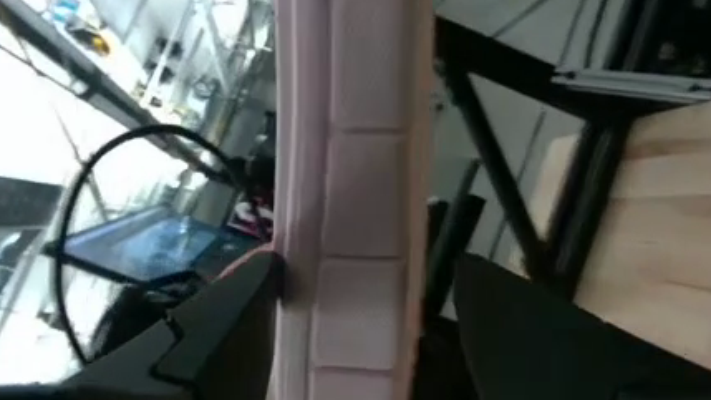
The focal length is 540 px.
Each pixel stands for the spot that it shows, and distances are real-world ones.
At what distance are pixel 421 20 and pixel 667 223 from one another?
50.3 centimetres

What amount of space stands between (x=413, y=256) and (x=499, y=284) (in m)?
0.020

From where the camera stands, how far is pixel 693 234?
1.585 feet

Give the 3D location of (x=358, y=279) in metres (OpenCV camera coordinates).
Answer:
(0.000, 0.015, 0.105)

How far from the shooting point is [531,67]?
0.625 meters

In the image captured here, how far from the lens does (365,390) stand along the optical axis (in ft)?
0.351

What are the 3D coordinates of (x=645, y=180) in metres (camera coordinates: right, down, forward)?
(0.295, -0.021, 0.567)

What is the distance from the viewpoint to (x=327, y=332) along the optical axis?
0.106 m

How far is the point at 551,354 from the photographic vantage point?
0.073 metres

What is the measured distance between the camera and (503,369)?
0.283 ft

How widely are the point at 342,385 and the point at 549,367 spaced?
0.153 ft

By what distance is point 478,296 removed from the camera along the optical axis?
0.094m

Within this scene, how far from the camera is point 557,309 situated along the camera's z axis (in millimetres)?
81

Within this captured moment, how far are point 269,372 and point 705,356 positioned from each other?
0.443m

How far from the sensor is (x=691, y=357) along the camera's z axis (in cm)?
43.8

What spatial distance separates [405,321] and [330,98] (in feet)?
0.148

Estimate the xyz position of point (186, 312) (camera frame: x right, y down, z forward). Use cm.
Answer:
(-2.4, 1.6, 7.6)

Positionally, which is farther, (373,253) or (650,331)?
(650,331)

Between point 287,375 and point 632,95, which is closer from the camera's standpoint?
point 287,375

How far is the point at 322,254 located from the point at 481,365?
0.114 ft
